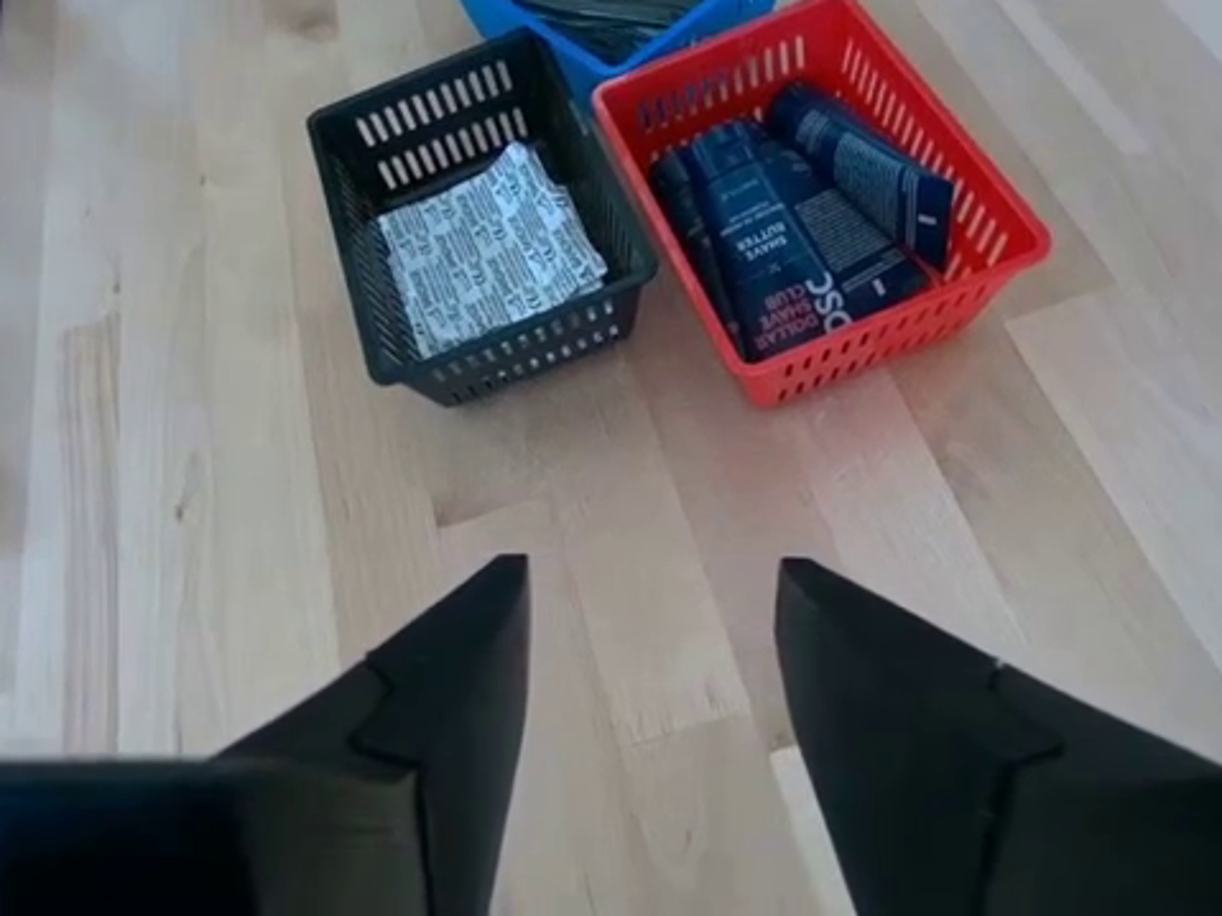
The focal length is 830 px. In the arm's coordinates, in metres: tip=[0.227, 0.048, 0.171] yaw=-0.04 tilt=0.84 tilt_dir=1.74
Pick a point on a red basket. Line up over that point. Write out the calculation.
Red basket: pixel (855, 187)
Where the gripper would land: (738, 755)
Offset right in the picture ≈ 0.063 m
Offset up in the picture ≈ 0.208 m
Picture right, in the arm's axes = (cos(yaw), sin(yaw)) = (cos(-0.04), sin(-0.04)) = (0.999, -0.040)
Picture up, in the arm's axes = (-sin(yaw), cos(yaw)) = (0.040, 0.999)
Move = offset right × picture right + offset up × picture up = 0.063 × (0.999, -0.040) + 0.208 × (0.040, 0.999) = (0.071, 0.205) m
Target = tip + move = (0.227, 0.048) + (0.071, 0.205) = (0.298, 0.253) m
Length of the move = √(0.071² + 0.205²) = 0.217 m
Lined up before the move (within 0.02 m)? 0.217 ≥ 0.02, so no
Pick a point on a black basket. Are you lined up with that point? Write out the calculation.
Black basket: pixel (473, 215)
Where the gripper would land: (738, 755)
Offset right in the picture ≈ -0.100 m
Offset up in the picture ≈ 0.232 m
Picture right, in the arm's axes = (cos(yaw), sin(yaw)) = (cos(-0.04), sin(-0.04)) = (0.999, -0.040)
Picture up, in the arm's axes = (-sin(yaw), cos(yaw)) = (0.040, 0.999)
Move = offset right × picture right + offset up × picture up = -0.100 × (0.999, -0.040) + 0.232 × (0.040, 0.999) = (-0.091, 0.236) m
Target = tip + move = (0.227, 0.048) + (-0.091, 0.236) = (0.136, 0.284) m
Length of the move = √((-0.091)² + 0.236²) = 0.253 m
Lined up (within 0.02 m)? 0.253 ≥ 0.02, so no
